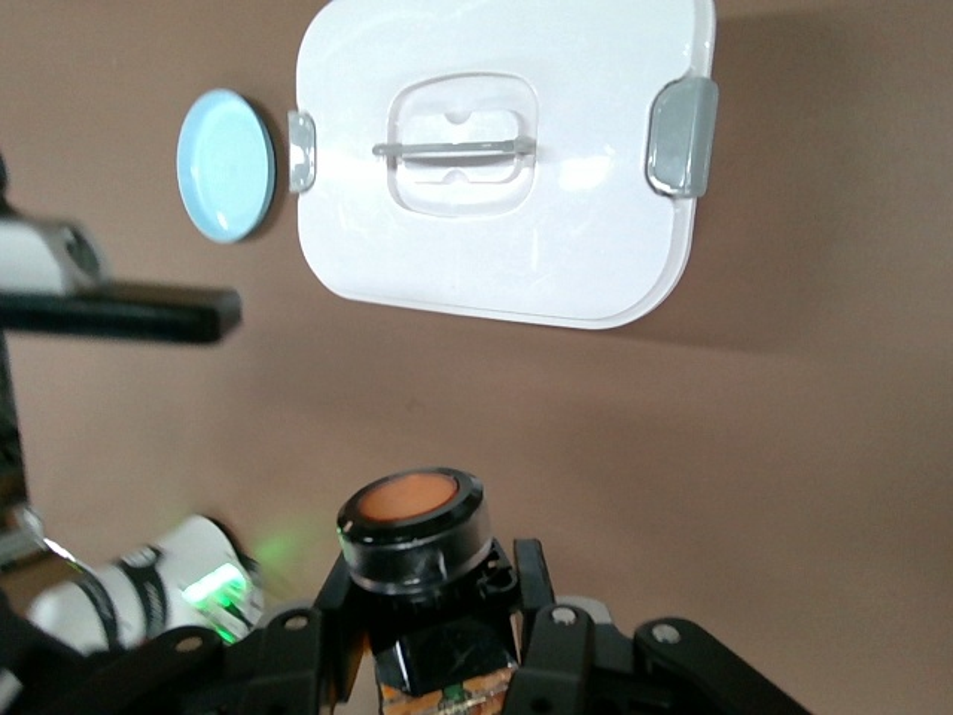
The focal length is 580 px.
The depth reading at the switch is 12.3 centimetres.
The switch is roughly 3.4 centimetres across.
